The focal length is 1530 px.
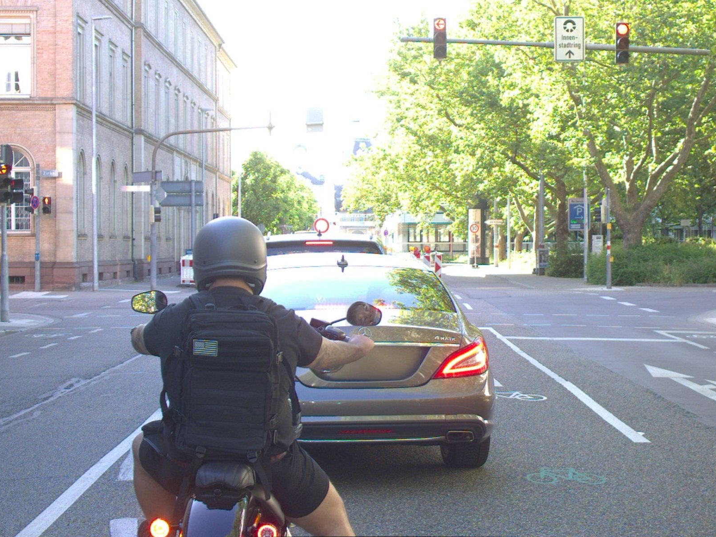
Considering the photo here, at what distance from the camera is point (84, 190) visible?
4841 cm

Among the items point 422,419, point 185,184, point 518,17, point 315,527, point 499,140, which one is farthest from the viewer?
point 499,140

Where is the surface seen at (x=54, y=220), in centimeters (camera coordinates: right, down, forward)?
(-955, -150, 4831)

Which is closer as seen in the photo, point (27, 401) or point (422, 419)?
point (422, 419)

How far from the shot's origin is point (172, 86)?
6657cm

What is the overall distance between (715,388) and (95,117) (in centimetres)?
3599

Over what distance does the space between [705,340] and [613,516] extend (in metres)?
17.0

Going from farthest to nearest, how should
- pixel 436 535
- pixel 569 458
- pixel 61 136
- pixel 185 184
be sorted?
pixel 185 184 > pixel 61 136 > pixel 569 458 > pixel 436 535

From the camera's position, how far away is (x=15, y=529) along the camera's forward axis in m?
8.36

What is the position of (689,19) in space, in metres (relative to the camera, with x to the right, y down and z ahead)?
(10.80, -8.08, 49.87)

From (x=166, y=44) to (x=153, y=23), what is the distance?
3.78 metres

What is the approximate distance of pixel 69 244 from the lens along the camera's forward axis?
4845cm

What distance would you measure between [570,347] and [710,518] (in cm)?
1445

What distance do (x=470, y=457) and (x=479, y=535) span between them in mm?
1981

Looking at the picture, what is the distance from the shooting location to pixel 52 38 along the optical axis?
159 feet

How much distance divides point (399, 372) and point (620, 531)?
66.8 inches

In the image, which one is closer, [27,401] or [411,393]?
[411,393]

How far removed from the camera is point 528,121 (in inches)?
2809

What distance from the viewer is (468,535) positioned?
8.05 m

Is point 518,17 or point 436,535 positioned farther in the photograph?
point 518,17

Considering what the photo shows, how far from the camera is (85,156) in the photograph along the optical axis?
1905 inches

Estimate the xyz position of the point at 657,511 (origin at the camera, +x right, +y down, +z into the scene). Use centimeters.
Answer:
(172, 139, 880)

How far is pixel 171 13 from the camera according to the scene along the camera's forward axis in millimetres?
66559
